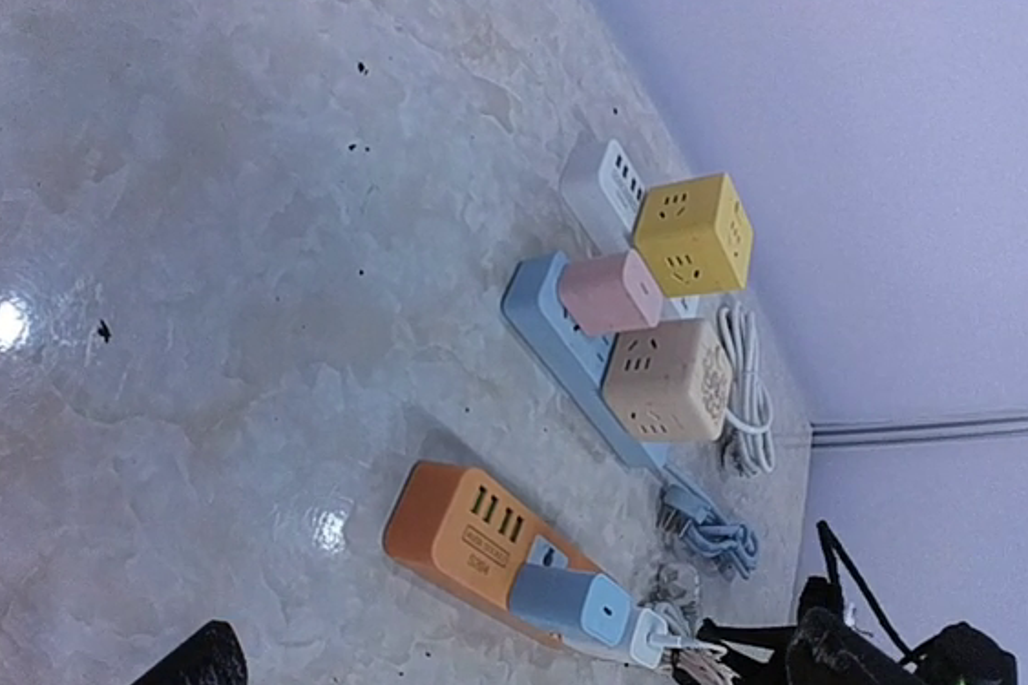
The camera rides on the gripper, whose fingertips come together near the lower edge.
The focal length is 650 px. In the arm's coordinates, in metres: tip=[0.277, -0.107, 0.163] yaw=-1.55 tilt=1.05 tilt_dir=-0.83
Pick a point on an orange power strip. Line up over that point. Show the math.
Orange power strip: at (459, 530)
Where the gripper would land: (147, 540)
Offset right in the picture ~ 0.124 m
Offset up in the picture ~ -0.004 m
Picture right, in the arm's axes = (cos(yaw), sin(yaw)) = (cos(-1.55), sin(-1.55)) = (0.021, -1.000)
Picture up, in the arm's axes = (-sin(yaw), cos(yaw)) = (1.000, 0.021)
Move = offset right * picture right + offset up * picture up = 0.124 * (0.021, -1.000) + (-0.004) * (1.000, 0.021) = (-0.001, -0.124) m
Target = tip + move = (0.277, -0.107) + (-0.001, -0.124) = (0.276, -0.231) m
Length of the move = sqrt((-0.001)**2 + (-0.124)**2) = 0.124 m
Lined up to begin with (within 0.02 m)? 0.124 >= 0.02, so no
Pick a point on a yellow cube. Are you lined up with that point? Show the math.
Yellow cube: at (694, 232)
Where the gripper would land: (147, 540)
Offset right in the picture ~ 0.286 m
Offset up in the picture ~ 0.157 m
Picture right, in the arm's axes = (cos(yaw), sin(yaw)) = (cos(-1.55), sin(-1.55)) = (0.021, -1.000)
Picture up, in the arm's axes = (-sin(yaw), cos(yaw)) = (1.000, 0.021)
Move = offset right * picture right + offset up * picture up = 0.286 * (0.021, -1.000) + 0.157 * (1.000, 0.021) = (0.163, -0.283) m
Target = tip + move = (0.277, -0.107) + (0.163, -0.283) = (0.440, -0.390) m
Length of the move = sqrt(0.163**2 + (-0.283)**2) = 0.327 m
Lined up (within 0.02 m)? 0.327 >= 0.02, so no
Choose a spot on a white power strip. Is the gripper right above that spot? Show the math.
White power strip: at (601, 187)
Where the gripper would land: (147, 540)
Offset right in the picture ~ 0.256 m
Offset up in the picture ~ 0.189 m
Picture right, in the arm's axes = (cos(yaw), sin(yaw)) = (cos(-1.55), sin(-1.55)) = (0.021, -1.000)
Picture up, in the arm's axes = (-sin(yaw), cos(yaw)) = (1.000, 0.021)
Move = offset right * picture right + offset up * picture up = 0.256 * (0.021, -1.000) + 0.189 * (1.000, 0.021) = (0.194, -0.252) m
Target = tip + move = (0.277, -0.107) + (0.194, -0.252) = (0.471, -0.359) m
Length of the move = sqrt(0.194**2 + (-0.252)**2) = 0.318 m
Lined up (within 0.02 m)? 0.318 >= 0.02, so no
